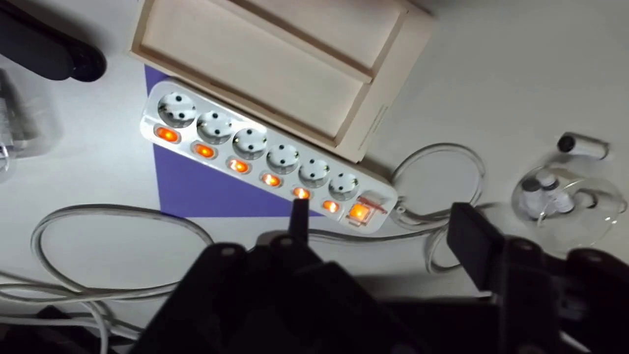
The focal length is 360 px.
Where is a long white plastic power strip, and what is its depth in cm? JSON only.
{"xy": [190, 123], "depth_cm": 39.6}
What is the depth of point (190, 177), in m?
0.458
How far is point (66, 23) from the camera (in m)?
0.375
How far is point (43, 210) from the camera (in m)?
0.450
